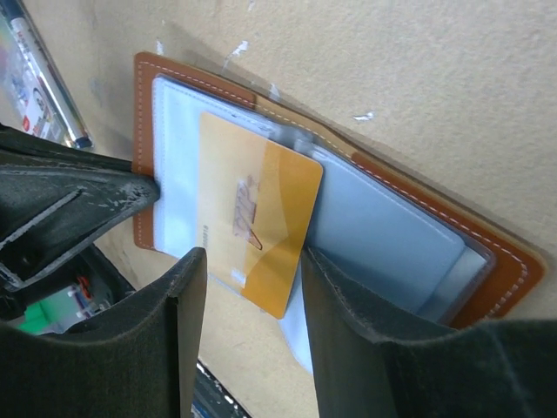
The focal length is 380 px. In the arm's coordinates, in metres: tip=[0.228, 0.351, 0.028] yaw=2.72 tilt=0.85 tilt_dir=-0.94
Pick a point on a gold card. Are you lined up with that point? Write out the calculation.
Gold card: at (259, 178)
Going straight down, the gripper lands at: (268, 245)
Gap right in the image ~ -0.004 m
Gap up in the image ~ 0.028 m
Image right, in the arm's axes = (cos(yaw), sin(yaw)) = (cos(2.72), sin(2.72)) = (-0.912, 0.409)
Image up, in the arm's axes = (-sin(yaw), cos(yaw)) = (-0.409, -0.912)
Move = gap right * image right + gap up * image up = -0.004 * (-0.912, 0.409) + 0.028 * (-0.409, -0.912) = (-0.008, -0.027) m
Target = tip + move = (0.228, 0.351) + (-0.008, -0.027) = (0.220, 0.324) m
Distance to move = sqrt((-0.008)**2 + (-0.027)**2) = 0.028 m
Lined up (within 0.02 m)? 0.028 >= 0.02, so no
